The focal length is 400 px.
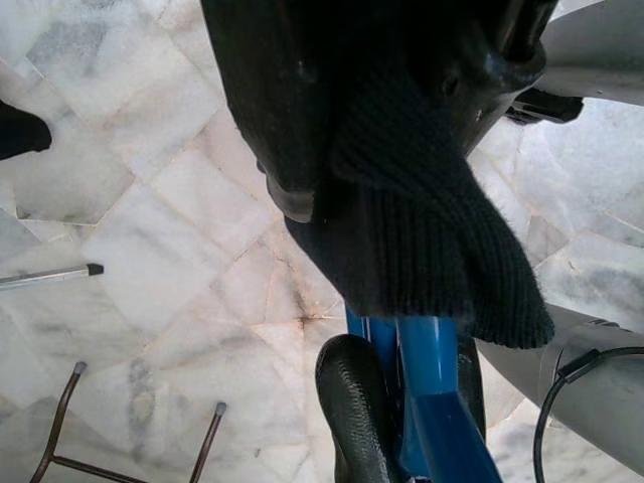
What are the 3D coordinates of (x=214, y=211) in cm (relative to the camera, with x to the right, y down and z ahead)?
(-23.5, -7.9, 88.7)

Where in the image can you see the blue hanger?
(429,371)

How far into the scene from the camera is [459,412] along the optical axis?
0.073 meters

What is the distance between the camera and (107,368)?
1.054 m

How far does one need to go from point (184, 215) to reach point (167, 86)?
0.268 meters

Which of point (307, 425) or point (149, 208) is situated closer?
point (149, 208)

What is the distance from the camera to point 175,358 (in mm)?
1029

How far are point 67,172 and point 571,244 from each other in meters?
1.081

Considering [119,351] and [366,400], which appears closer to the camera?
[366,400]

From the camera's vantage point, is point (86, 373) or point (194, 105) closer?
point (194, 105)

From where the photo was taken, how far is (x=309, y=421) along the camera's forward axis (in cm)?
107.3

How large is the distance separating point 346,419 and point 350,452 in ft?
0.034

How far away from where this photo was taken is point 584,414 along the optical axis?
29.1 cm

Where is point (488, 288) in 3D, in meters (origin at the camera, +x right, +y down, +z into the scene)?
(0.026, 0.006, 0.063)

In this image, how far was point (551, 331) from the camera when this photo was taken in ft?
0.223

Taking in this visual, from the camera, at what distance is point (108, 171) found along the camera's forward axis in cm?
87.2

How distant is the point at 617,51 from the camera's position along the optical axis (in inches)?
11.40

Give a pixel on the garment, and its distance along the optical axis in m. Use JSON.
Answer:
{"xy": [403, 200], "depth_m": 0.058}

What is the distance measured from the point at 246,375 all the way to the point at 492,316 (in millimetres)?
1049
